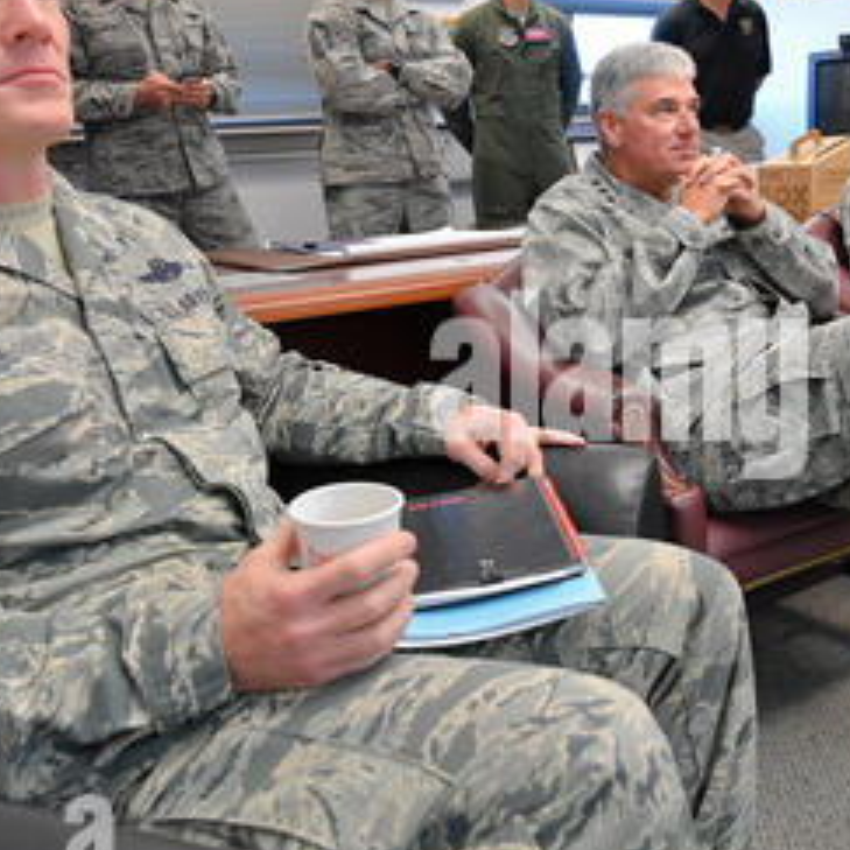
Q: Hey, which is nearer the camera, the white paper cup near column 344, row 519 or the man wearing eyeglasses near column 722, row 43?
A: the white paper cup
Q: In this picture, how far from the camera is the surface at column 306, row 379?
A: 1.75 metres
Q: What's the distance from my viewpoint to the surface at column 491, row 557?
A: 1.47 metres
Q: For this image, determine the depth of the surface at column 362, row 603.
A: 1.28 metres
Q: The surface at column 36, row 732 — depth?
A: 1.24 metres
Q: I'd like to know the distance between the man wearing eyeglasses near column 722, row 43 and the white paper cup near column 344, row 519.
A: 3.56 metres
